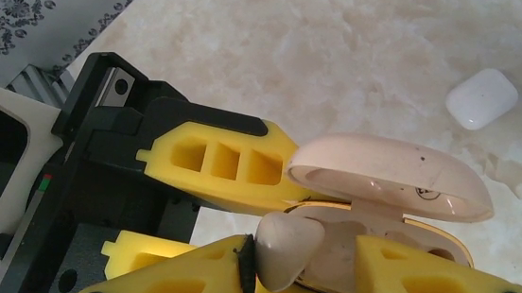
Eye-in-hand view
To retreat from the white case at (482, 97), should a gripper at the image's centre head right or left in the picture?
Left.
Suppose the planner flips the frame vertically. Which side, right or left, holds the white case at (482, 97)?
Right.
